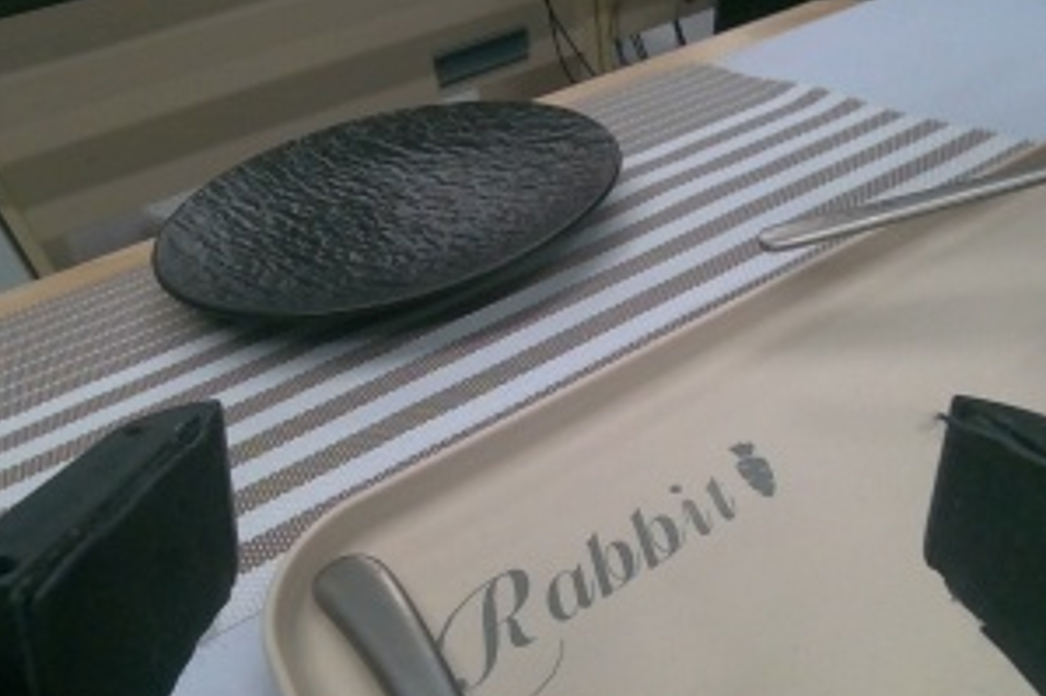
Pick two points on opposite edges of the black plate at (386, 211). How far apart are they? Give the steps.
True size ~ 20.1 cm
Edge pixels: (156, 268), (621, 151)
Size in the image = sqrt((621 - 156)**2 + (268 - 151)**2) = 479 px
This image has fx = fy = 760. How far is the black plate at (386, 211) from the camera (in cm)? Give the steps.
Depth = focal length * true size / size in the image = 760 * 20.1 / 479 = 31.9 cm
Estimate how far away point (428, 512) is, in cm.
20.3
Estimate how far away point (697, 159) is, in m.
0.360
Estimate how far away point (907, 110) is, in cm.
36.7
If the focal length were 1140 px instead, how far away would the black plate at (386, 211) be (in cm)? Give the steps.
Depth = focal length * true size / size in the image = 1140 * 20.1 / 479 = 47.8 cm
